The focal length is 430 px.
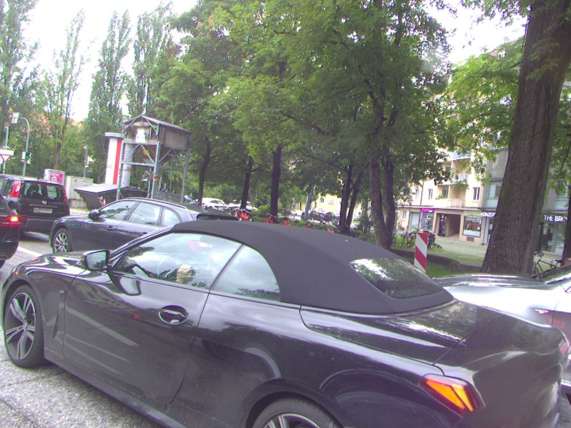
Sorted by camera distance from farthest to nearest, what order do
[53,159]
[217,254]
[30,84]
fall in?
[53,159] → [30,84] → [217,254]

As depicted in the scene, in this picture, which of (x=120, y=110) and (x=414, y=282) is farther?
(x=120, y=110)

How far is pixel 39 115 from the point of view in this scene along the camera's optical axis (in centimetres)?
5698

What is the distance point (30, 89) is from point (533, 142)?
5808 cm

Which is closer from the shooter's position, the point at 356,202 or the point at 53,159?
the point at 356,202

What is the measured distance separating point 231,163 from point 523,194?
24514 mm

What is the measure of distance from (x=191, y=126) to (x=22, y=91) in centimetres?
4228

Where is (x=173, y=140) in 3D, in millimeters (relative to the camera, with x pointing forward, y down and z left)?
(19658, -3109, 4855)

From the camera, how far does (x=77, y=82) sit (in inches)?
2415

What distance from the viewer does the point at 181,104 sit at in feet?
64.1

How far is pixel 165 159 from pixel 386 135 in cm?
1048

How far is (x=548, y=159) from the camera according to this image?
9.04 meters

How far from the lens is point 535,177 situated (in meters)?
8.95

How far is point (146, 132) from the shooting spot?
19.5 meters

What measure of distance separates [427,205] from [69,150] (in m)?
48.2

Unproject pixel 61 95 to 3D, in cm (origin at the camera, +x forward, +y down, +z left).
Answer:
(5896, -1472, 2864)

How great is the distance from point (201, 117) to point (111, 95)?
47294 mm

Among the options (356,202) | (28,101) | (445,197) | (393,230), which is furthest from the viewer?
(28,101)

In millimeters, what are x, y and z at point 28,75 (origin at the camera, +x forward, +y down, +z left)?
(56434, -16288, 31208)

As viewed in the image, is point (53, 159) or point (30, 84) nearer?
point (30, 84)

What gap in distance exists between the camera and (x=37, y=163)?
203 ft

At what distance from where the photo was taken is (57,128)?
60419 millimetres

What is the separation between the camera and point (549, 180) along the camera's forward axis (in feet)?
30.1
